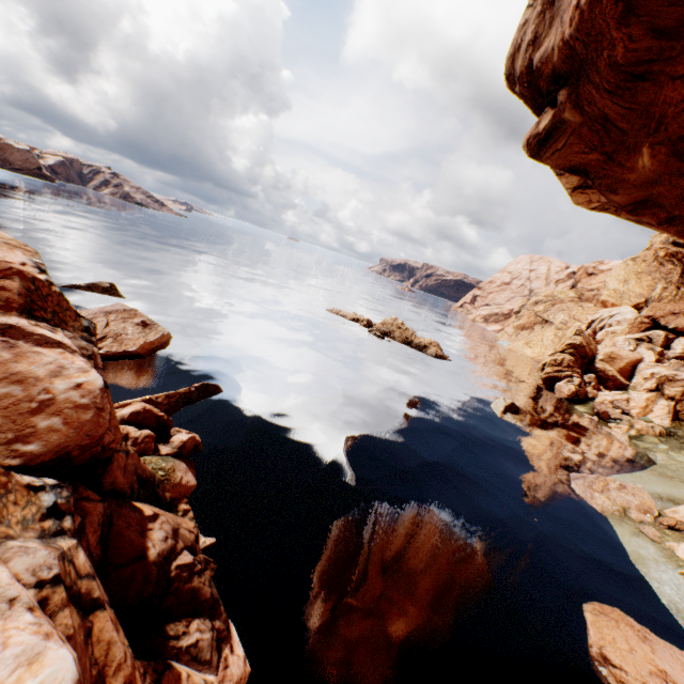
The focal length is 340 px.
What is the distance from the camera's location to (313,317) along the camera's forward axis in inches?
1582

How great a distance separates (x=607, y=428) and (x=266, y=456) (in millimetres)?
35918

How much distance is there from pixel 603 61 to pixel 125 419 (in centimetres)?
2379

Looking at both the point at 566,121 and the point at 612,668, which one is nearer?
the point at 612,668

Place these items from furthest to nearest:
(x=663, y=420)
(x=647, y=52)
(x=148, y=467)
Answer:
(x=663, y=420)
(x=647, y=52)
(x=148, y=467)

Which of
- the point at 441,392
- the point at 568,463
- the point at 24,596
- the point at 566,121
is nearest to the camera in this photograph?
the point at 24,596

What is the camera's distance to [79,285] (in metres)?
24.9

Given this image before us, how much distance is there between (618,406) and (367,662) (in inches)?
1636

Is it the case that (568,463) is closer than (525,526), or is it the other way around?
(525,526)

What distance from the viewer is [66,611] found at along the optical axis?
3.52m

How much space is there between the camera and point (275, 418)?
16.5 m

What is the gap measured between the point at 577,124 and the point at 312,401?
20.5m

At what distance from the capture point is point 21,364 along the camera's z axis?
216 inches

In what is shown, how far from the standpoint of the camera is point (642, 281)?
59.4 metres

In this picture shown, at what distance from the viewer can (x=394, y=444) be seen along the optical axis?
17812 millimetres

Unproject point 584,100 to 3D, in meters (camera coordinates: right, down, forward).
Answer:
(11.93, -11.88, 16.86)

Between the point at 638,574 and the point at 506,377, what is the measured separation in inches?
1172

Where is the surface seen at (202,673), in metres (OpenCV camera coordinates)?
(-2.58, 6.13, 6.32)

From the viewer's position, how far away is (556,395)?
40594 mm

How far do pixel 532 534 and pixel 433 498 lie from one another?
168 inches

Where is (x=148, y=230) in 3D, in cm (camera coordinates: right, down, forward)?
(-3942, -2270, 6950)

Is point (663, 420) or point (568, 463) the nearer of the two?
point (568, 463)

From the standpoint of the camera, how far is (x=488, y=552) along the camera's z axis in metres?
12.4
